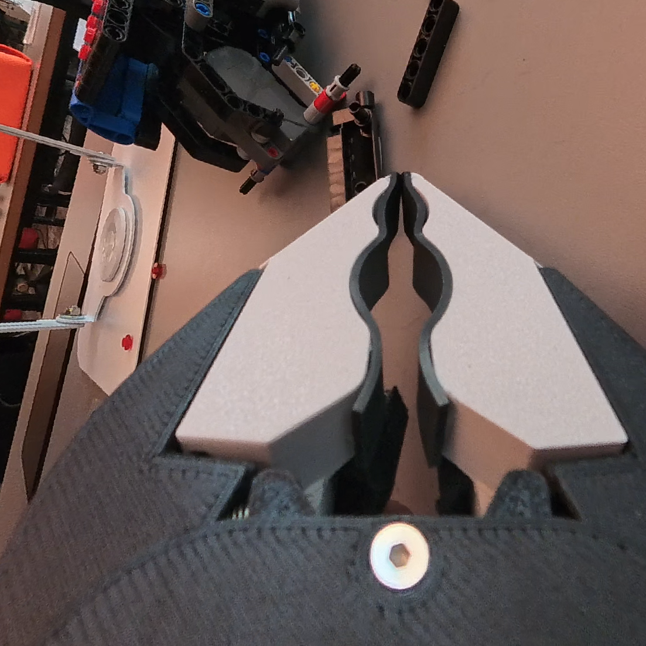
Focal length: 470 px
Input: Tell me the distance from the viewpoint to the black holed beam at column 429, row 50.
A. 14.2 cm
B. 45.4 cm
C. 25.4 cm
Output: A
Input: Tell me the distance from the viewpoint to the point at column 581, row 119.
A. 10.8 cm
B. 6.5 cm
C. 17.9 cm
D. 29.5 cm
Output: A
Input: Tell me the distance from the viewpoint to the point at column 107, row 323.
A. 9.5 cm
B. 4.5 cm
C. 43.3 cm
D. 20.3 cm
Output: C
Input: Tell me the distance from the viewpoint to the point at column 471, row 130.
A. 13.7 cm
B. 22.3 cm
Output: A
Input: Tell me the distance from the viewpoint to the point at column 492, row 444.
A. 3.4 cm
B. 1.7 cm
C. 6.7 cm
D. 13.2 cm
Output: C
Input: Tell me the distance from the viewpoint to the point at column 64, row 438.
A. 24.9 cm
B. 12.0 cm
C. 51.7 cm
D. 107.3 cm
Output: C
